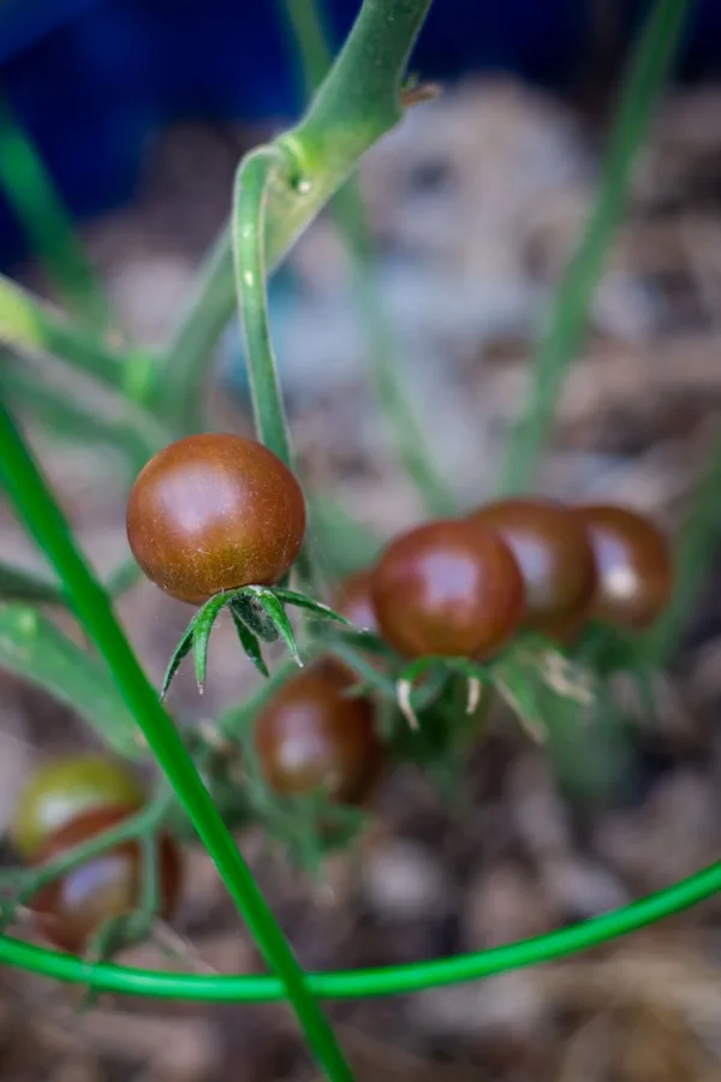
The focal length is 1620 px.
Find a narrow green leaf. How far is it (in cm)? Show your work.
Location: (204, 635)
Opposite edges: (198, 690), (216, 594)
Size in pixels = sqrt((216 - 198)**2 + (690 - 594)**2) = 98 px
Real size ~ 1.3 cm
Distance from the camera = focal length * real size / size in pixels = 1620 * 1.3 / 98 = 21.5 cm
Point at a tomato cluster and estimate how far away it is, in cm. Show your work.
Location: (512, 577)
Opposite edges: (337, 601), (671, 556)
Size in pixels = sqrt((671 - 337)**2 + (601 - 556)**2) = 337 px
Real size ~ 6.5 cm
Distance from the camera = focal length * real size / size in pixels = 1620 * 6.5 / 337 = 31.2 cm
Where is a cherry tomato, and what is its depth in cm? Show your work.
Location: (215, 517)
Opposite edges: (127, 531), (303, 501)
Size in pixels = sqrt((303 - 127)**2 + (531 - 501)**2) = 179 px
Real size ~ 2.6 cm
Distance from the camera = focal length * real size / size in pixels = 1620 * 2.6 / 179 = 23.5 cm
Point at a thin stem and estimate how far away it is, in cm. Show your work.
Location: (257, 296)
Opposite edges: (250, 154), (286, 464)
Size in pixels = sqrt((286 - 250)**2 + (464 - 154)**2) = 312 px
Real size ~ 5.1 cm
Distance from the camera = focal length * real size / size in pixels = 1620 * 5.1 / 312 = 26.5 cm
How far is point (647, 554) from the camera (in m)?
0.332
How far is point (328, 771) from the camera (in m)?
0.337
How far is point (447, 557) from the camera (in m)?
0.292
